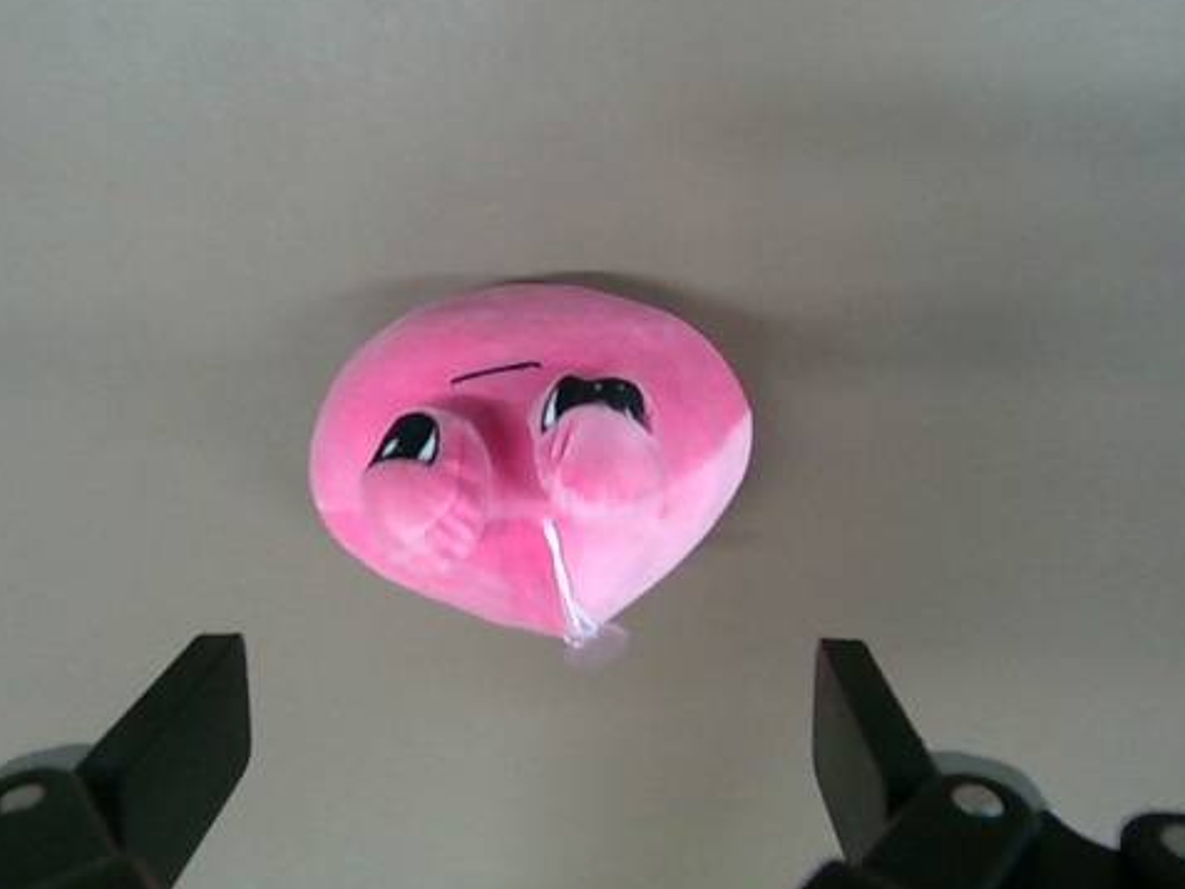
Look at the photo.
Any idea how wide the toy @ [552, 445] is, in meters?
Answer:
0.168 meters
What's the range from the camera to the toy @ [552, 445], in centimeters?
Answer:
31.5 centimeters
